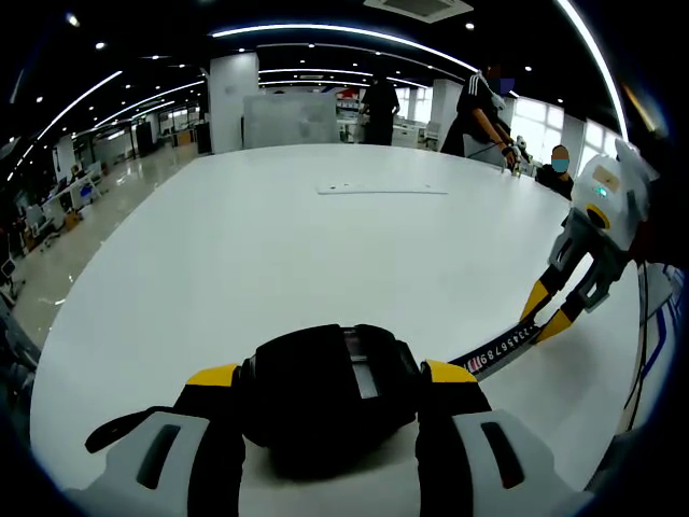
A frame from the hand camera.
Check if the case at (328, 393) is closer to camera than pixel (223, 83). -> yes
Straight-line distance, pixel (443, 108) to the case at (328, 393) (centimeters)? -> 649.2 centimeters
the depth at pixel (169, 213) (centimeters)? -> 34.6 centimeters
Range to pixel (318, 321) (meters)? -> 0.187 meters
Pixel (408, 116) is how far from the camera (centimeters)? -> 518.8 centimeters
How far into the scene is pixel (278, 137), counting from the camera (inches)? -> 35.8 inches
